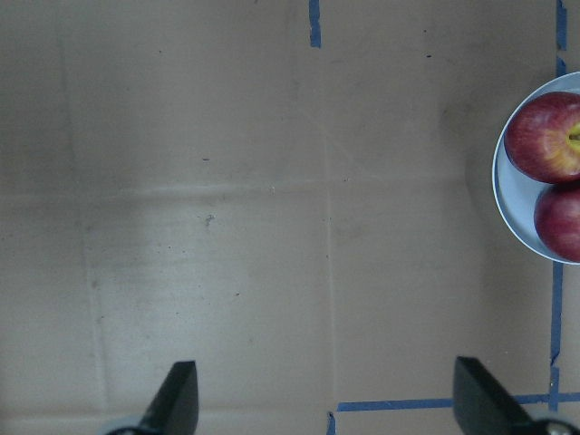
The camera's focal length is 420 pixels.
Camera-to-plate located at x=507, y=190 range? The depth is 15.9 inches.
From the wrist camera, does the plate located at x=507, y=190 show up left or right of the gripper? It's right for the plate located at x=507, y=190.
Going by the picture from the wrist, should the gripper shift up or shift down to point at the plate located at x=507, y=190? I'd say up.
